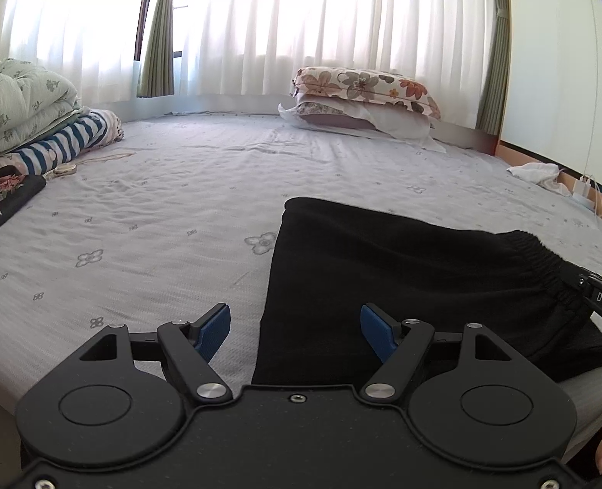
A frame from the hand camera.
For the point at (226, 257) versus the point at (401, 59), the deeper object is the point at (401, 59).
In the depth comparison of the point at (497, 47) and the point at (85, 194), the closer one is the point at (85, 194).
The image puts the point at (473, 46) at a depth of 132.7 centimetres.
